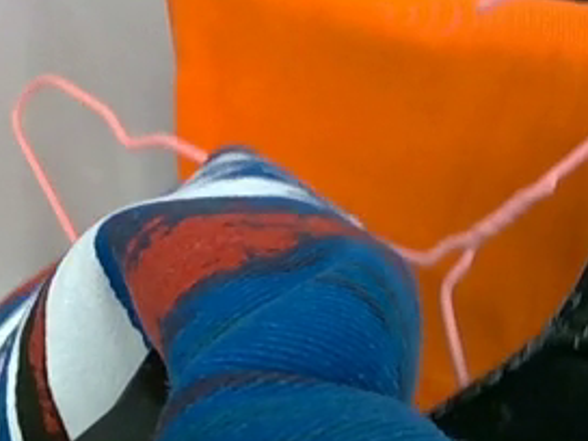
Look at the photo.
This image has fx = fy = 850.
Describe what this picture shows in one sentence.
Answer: A close-up of bunched blue, white and red fabric in front of a bright orange cloth, with pink hangers on either side.
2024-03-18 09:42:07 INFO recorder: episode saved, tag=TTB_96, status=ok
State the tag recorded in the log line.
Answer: The tag in the log line is TTB_96.
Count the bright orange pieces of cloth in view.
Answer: Just one
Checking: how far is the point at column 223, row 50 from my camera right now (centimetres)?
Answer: Roughly 46.8 cm
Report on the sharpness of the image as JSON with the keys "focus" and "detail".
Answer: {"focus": "soft", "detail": "low"}
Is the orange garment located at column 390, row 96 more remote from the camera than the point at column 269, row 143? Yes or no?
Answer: No
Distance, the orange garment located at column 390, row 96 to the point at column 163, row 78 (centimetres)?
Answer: Roughly 36.9 cm
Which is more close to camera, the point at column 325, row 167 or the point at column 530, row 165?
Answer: The point at column 530, row 165
